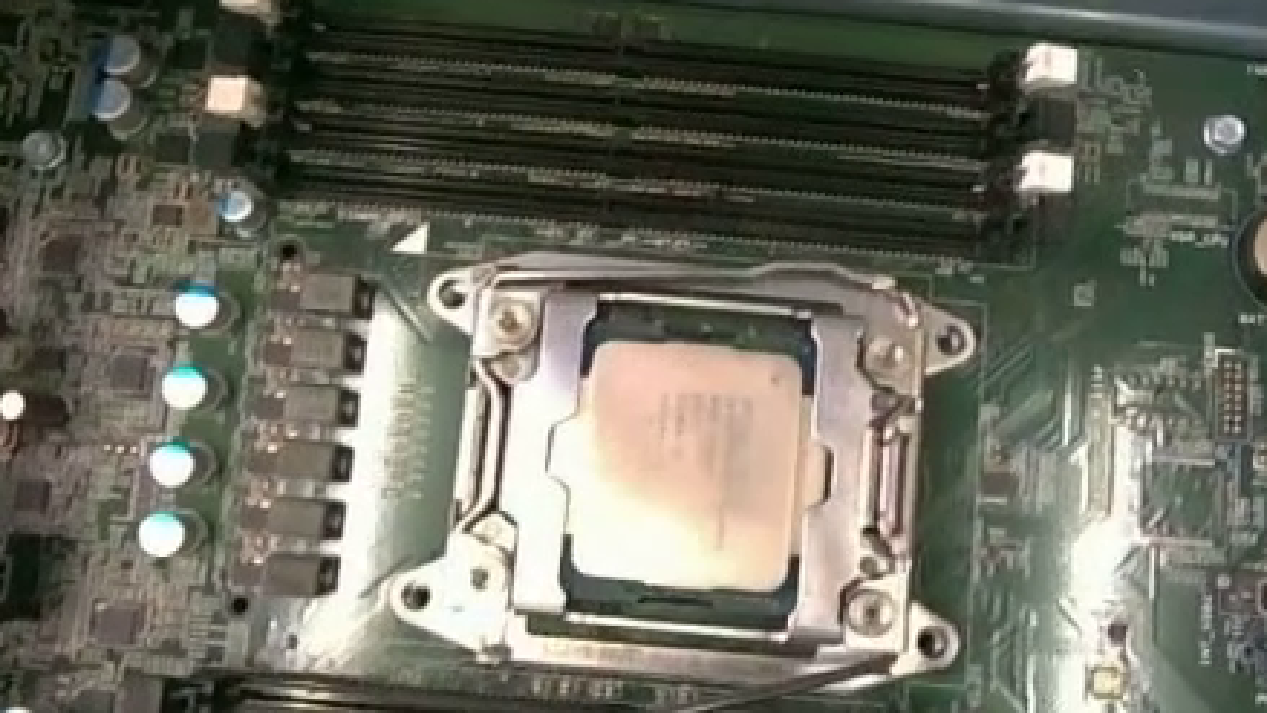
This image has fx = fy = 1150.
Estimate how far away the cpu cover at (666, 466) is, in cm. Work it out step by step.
True span ≈ 7.5 cm
Edges: (656, 673), (677, 260)
Span in the image = √((677 − 656)² + (673 − 260)²) = 414 px
Depth = focal length × true span / span in the image = 1150 × 7.5 / 414 = 20.8 cm
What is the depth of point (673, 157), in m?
0.218
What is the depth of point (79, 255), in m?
0.216
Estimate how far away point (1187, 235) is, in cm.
22.1
